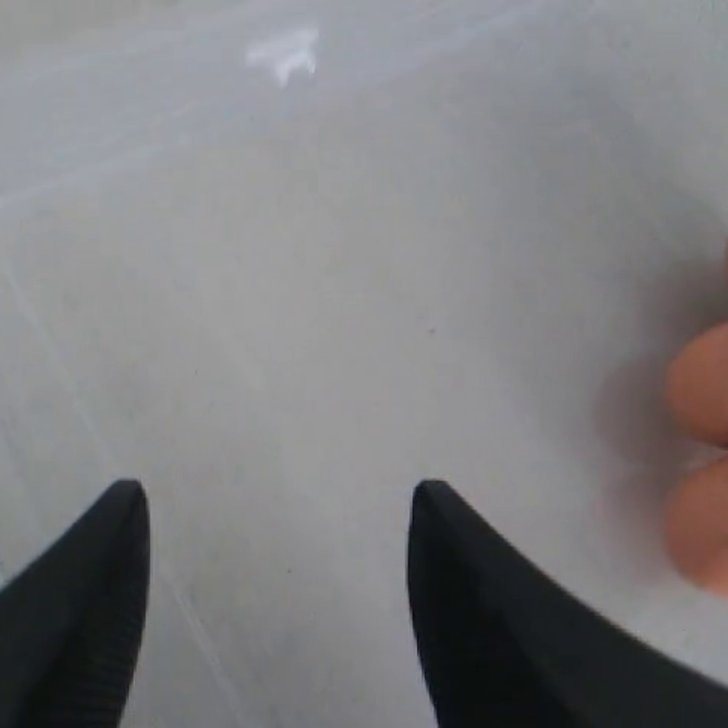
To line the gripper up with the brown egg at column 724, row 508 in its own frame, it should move 12.6 cm right and 5.1 cm down.
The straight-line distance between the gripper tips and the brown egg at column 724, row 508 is 15.9 cm.
